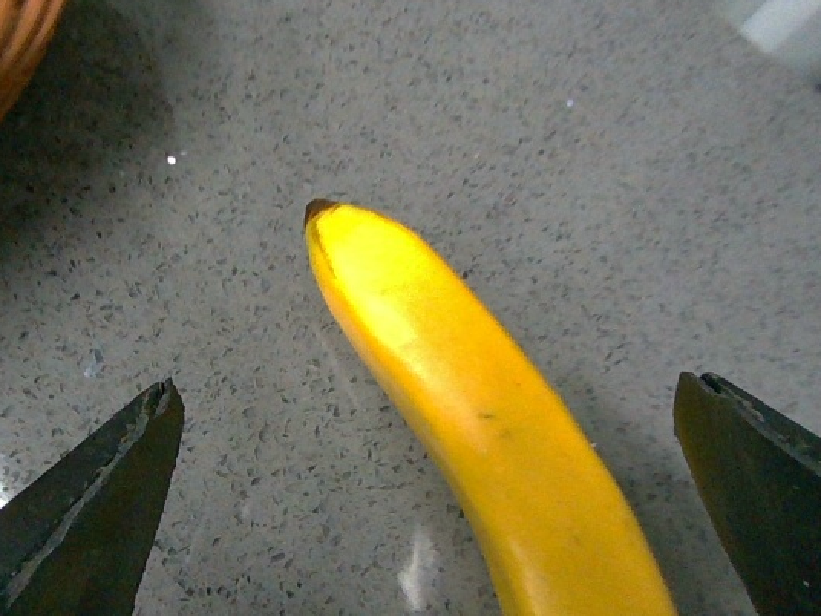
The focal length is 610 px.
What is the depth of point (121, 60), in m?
0.217
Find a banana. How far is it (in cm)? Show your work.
Location: (466, 403)
Opposite edges: (427, 446), (544, 379)
Size in the image = √((544 − 427)² + (446 − 379)²) = 135 px
True size ≈ 3.3 cm
Distance = focal length × true size ÷ size in the image = 610 × 3.3 ÷ 135 = 14.9 cm
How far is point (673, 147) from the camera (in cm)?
23.7
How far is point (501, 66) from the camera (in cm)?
24.1
